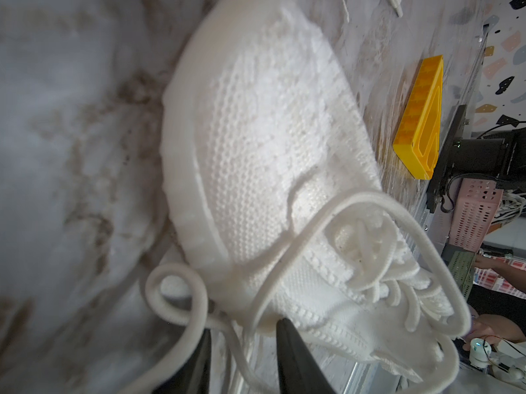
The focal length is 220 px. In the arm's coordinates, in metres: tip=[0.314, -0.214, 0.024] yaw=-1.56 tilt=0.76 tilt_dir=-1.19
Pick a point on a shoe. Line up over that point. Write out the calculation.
Shoe: pixel (282, 211)
Going straight down, the gripper lands at: (242, 328)
Error right in the image ≈ 0.002 m
Error up in the image ≈ 0.052 m
Image right, in the arm's axes = (cos(yaw), sin(yaw)) = (cos(-1.56), sin(-1.56)) = (0.011, -1.000)
Image up, in the arm's axes = (-sin(yaw), cos(yaw)) = (1.000, 0.011)
Move = error right × image right + error up × image up = 0.002 × (0.011, -1.000) + 0.052 × (1.000, 0.011) = (0.052, -0.001) m
Goal = tip + move = (0.314, -0.214) + (0.052, -0.001) = (0.366, -0.215) m
Distance to move = √(0.052² + (-0.001)²) = 0.052 m
Lined up before the move (within 0.02 m)? 0.052 ≥ 0.02, so no
